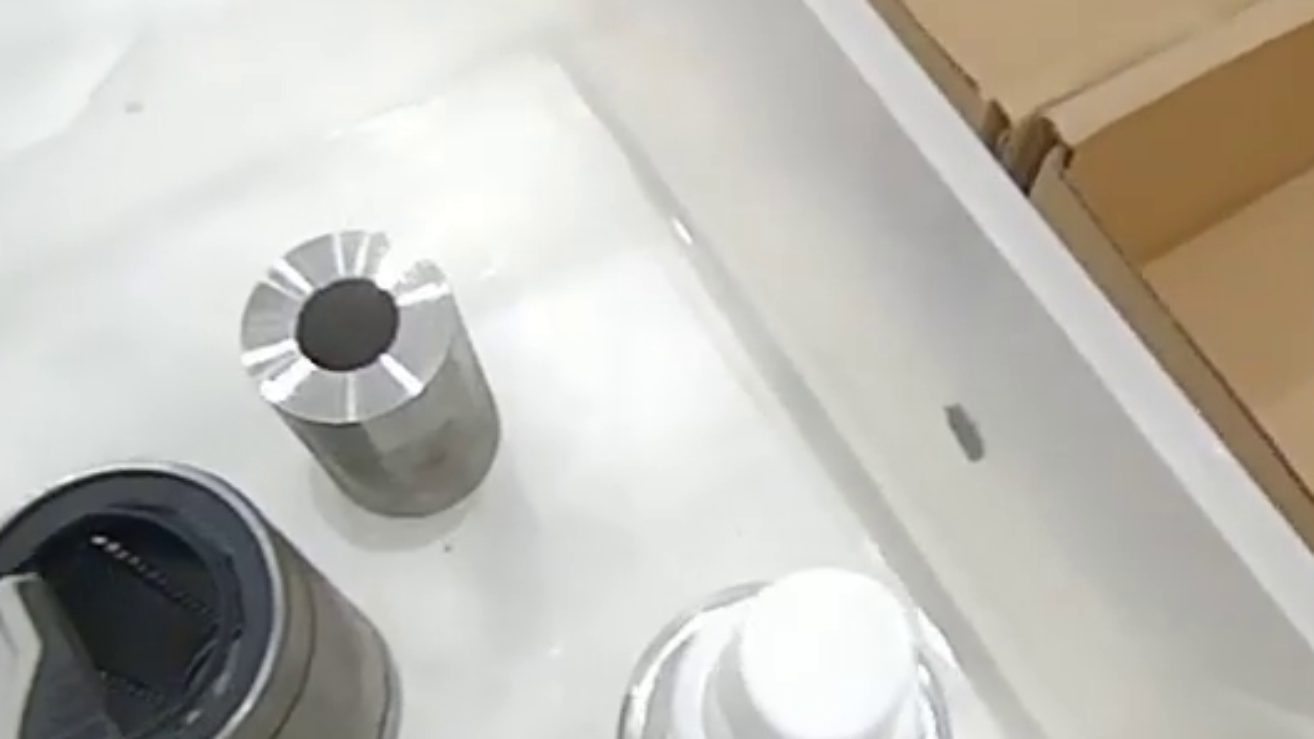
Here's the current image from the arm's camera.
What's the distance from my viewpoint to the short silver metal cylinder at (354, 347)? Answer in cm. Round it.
21 cm

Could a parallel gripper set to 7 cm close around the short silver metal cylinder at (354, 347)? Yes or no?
Yes

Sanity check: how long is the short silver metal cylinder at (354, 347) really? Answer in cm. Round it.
6 cm

